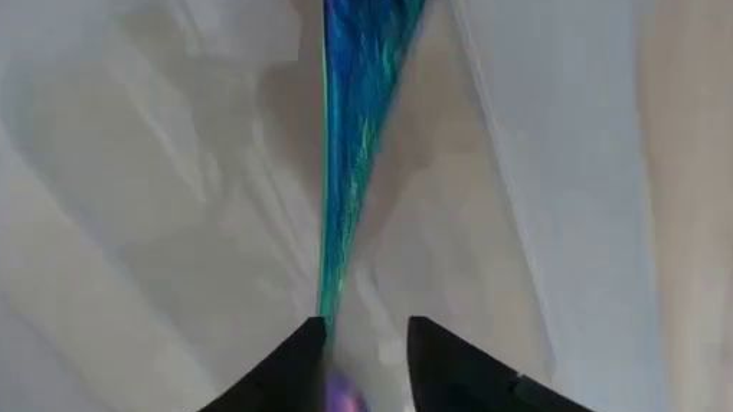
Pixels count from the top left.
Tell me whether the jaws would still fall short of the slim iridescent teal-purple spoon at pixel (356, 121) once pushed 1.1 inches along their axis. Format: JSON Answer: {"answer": false}
